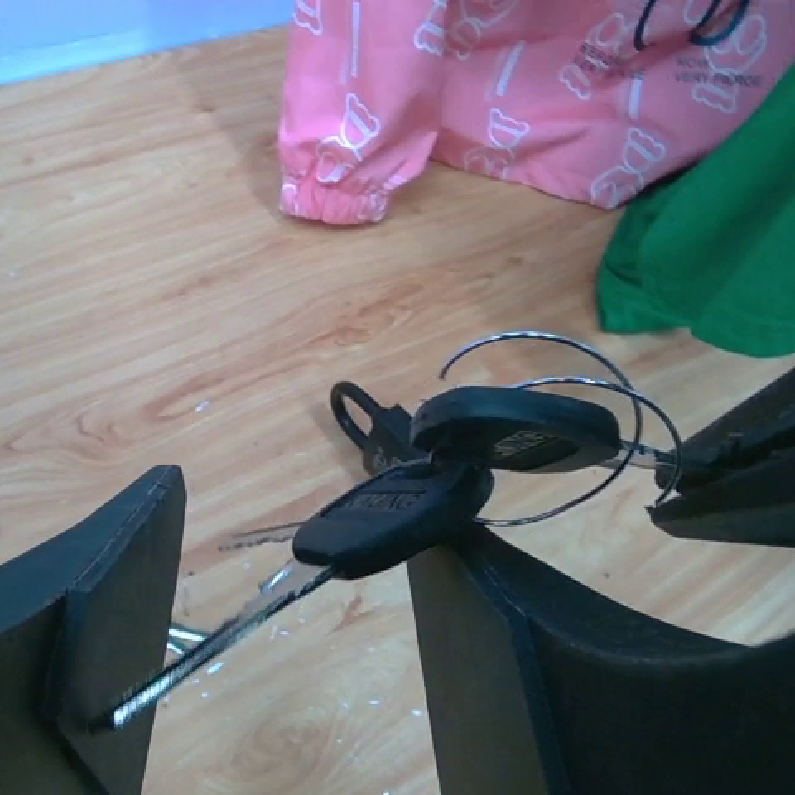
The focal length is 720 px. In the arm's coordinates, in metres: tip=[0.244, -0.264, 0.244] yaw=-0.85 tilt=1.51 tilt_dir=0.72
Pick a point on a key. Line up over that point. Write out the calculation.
Key: at (505, 429)
Where the gripper would land: (251, 734)
Gap right in the picture: about 0.025 m
Gap up in the picture: about -0.018 m, after correcting for the viewing angle (in raw pixels, the point is above the landing spot)
Picture right, in the arm's axes = (cos(yaw), sin(yaw)) = (cos(-0.85), sin(-0.85)) = (0.660, -0.751)
Picture up, in the arm's axes = (-sin(yaw), cos(yaw)) = (0.751, 0.660)
Move = gap right * picture right + gap up * picture up = 0.025 * (0.660, -0.751) + (-0.018) * (0.751, 0.660) = (0.003, -0.031) m
Goal = tip + move = (0.244, -0.264) + (0.003, -0.031) = (0.247, -0.295) m
Length of the move = sqrt(0.003^2 + (-0.031)^2) = 0.031 m
Lined up before the move (within 0.02 m)? 0.031 >= 0.02, so no
